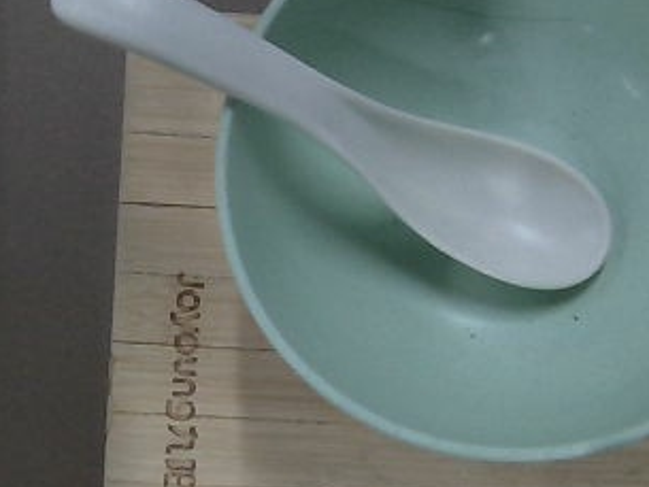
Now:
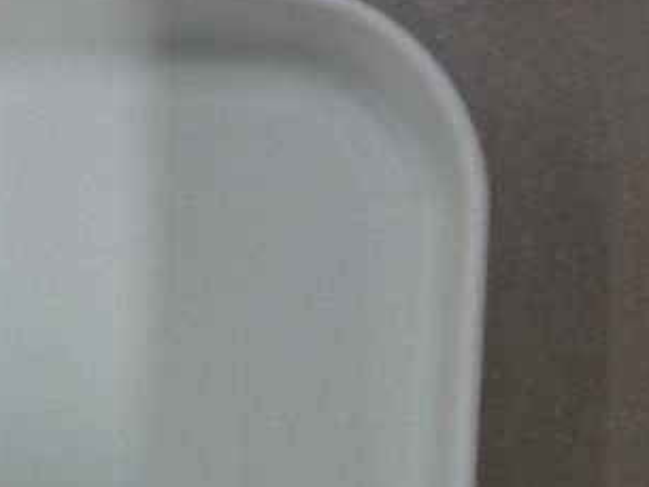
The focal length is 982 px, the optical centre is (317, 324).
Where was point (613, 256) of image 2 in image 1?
out of view
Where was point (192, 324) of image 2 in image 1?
out of view
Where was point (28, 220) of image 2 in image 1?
out of view
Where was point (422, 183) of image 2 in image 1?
out of view
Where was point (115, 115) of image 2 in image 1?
out of view
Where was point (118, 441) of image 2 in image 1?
out of view
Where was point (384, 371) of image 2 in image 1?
out of view
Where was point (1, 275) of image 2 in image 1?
out of view
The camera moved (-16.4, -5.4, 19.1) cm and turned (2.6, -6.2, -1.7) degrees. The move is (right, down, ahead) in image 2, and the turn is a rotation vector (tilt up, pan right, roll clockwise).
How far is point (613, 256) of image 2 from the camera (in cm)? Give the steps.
In image 1: out of view, so can't triangulate
Depth ≈ 15.0 cm
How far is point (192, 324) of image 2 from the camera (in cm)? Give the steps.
In image 1: out of view, so can't triangulate
Depth ≈ 15.5 cm
